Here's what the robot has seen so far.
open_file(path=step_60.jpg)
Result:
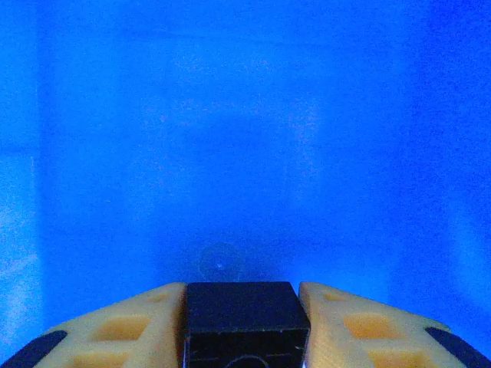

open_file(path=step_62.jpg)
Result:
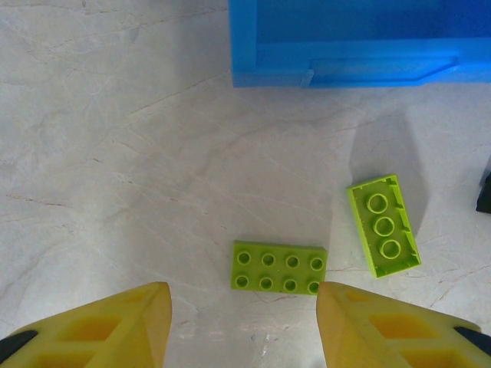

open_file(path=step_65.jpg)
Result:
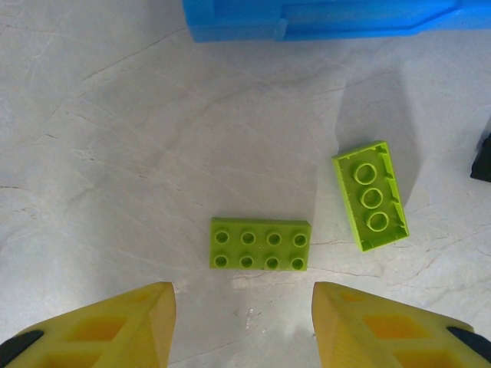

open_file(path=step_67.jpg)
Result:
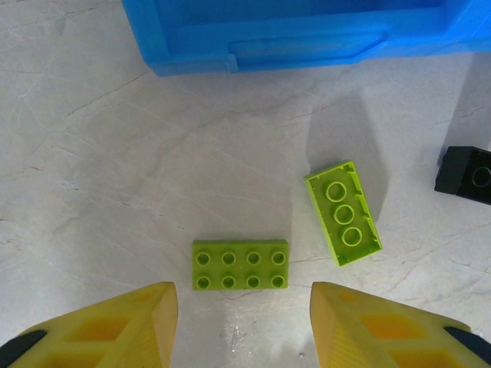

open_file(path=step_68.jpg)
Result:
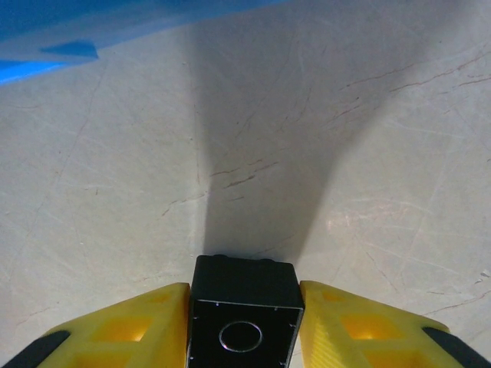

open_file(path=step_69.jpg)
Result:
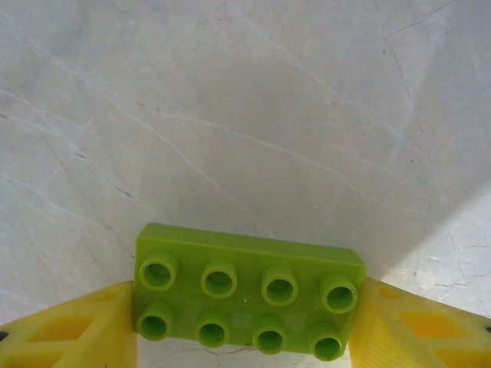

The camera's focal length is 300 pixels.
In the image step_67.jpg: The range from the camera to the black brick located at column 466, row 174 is 18.3 cm.
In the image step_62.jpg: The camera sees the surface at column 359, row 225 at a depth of 19.8 cm.
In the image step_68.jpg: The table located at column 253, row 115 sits 8.4 cm from the camera.
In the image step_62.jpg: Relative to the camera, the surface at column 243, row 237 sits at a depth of 21.0 cm.
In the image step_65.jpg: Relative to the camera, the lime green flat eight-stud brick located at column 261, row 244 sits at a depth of 18.9 cm.
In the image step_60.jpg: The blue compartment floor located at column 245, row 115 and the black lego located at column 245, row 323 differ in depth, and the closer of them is the black lego.
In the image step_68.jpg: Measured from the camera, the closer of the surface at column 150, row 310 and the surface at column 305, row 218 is the surface at column 150, row 310.
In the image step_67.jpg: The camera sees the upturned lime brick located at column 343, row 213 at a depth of 19.5 cm.
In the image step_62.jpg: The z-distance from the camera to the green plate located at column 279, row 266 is 20.0 cm.
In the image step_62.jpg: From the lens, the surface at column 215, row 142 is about 20.5 cm away.
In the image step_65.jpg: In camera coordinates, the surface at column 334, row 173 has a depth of 19.1 cm.
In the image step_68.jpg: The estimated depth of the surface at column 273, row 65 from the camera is 7.9 cm.
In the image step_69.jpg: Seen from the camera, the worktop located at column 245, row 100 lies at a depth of 8.0 cm.
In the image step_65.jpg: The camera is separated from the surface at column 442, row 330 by 6.2 cm.
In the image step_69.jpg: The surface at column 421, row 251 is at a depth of 9.0 cm.
